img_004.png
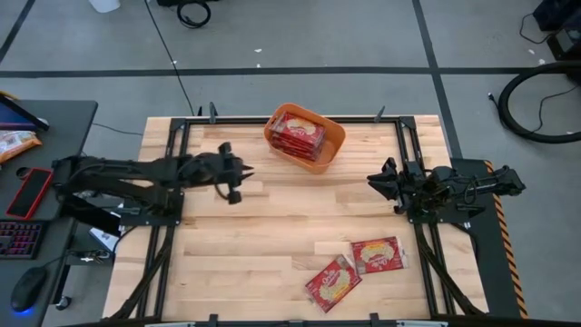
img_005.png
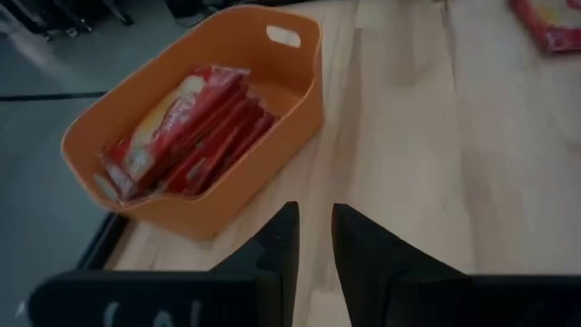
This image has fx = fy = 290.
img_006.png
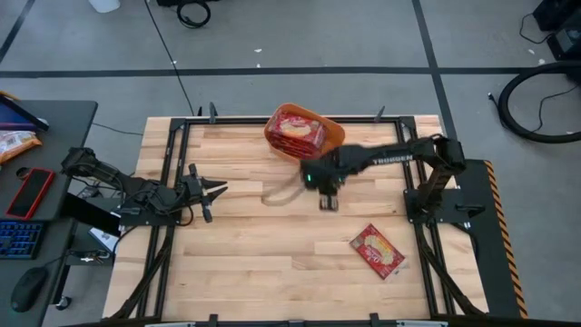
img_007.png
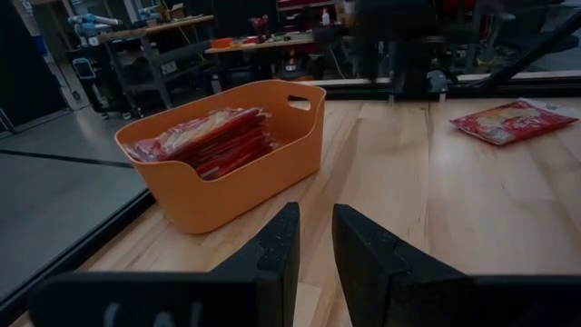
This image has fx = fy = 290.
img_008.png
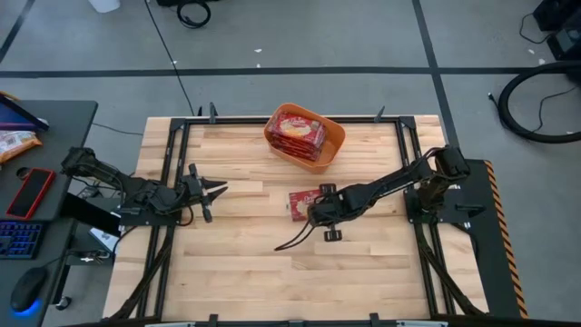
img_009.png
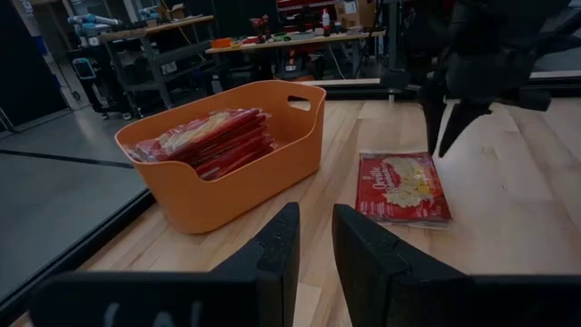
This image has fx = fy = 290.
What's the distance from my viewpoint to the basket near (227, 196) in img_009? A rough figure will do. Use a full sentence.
From the lens, the basket near (227, 196) in img_009 is about 14 inches away.
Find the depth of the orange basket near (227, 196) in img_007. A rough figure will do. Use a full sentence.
The orange basket near (227, 196) in img_007 has a depth from the camera of 14 inches.
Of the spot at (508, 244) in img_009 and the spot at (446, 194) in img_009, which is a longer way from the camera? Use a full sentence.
For the spot at (508, 244) in img_009 versus the spot at (446, 194) in img_009, the deeper object is the spot at (446, 194) in img_009.
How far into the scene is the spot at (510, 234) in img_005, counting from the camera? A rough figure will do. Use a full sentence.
Judging by eye, the spot at (510, 234) in img_005 is 10 inches from the camera.
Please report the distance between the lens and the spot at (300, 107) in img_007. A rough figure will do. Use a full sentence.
The distance between the lens and the spot at (300, 107) in img_007 is 19 inches.
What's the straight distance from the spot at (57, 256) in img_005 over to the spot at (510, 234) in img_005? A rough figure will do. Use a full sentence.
Going straight from the spot at (57, 256) in img_005 to the spot at (510, 234) in img_005 covers 74 inches.
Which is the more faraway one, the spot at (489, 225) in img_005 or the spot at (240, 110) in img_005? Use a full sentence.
As for the spot at (489, 225) in img_005 and the spot at (240, 110) in img_005, the farther away is the spot at (240, 110) in img_005.
